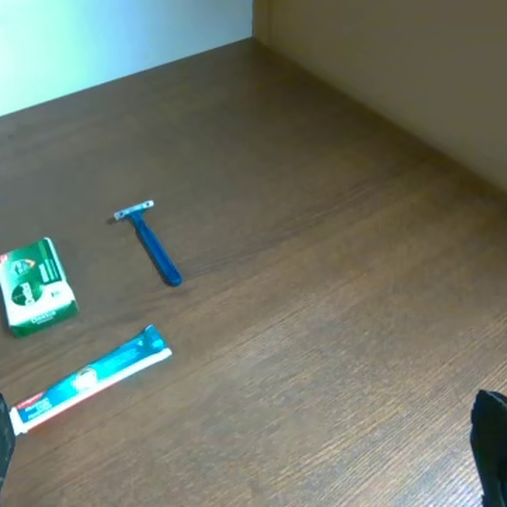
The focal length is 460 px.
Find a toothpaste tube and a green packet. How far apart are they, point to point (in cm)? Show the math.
Toothpaste tube: pixel (144, 351), depth: about 38.4 cm
Green packet: pixel (38, 296), depth: about 40.2 cm
Gap across the image: about 10.6 cm
Depth gap = 40.2 - 38.4 = 1.8 cm
Total distance = sqrt(gap across the image^2 + depth gap^2) = sqrt(10.6^2 + 1.8^2) = 10.8 cm
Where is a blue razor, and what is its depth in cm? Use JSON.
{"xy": [131, 211], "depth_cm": 49.8}
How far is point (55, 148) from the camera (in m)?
0.595
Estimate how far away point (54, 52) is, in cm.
63.8
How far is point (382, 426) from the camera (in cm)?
34.8
